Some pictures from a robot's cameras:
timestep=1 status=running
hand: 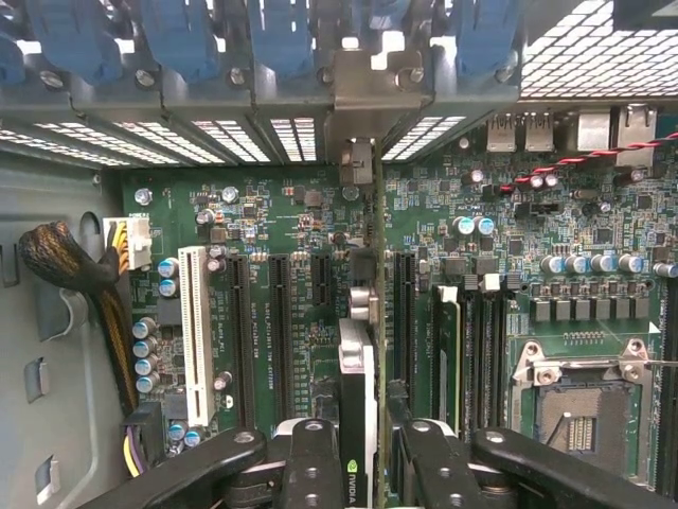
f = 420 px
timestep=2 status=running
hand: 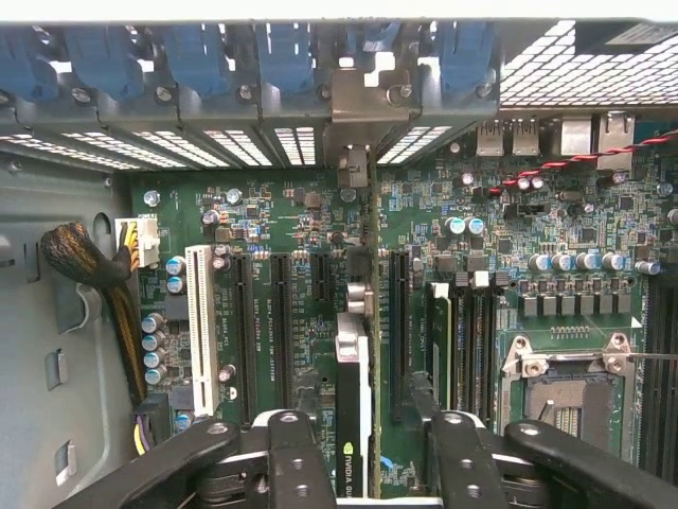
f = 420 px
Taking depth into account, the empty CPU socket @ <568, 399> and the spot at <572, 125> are 0.146 meters apart.
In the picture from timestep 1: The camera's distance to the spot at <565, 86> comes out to 0.153 meters.
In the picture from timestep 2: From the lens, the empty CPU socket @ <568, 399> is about 0.230 meters away.
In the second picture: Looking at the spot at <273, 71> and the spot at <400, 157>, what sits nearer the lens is the spot at <273, 71>.
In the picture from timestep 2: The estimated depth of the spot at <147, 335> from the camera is 0.213 meters.
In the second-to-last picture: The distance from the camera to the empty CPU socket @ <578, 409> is 0.218 meters.
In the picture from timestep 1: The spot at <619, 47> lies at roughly 0.117 meters from the camera.
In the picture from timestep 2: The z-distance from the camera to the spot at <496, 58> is 0.105 meters.
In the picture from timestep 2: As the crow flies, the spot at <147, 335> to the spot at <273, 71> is 0.166 meters.
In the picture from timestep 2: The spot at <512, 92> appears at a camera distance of 0.160 meters.
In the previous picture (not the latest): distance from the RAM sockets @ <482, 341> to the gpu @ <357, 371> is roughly 0.105 meters
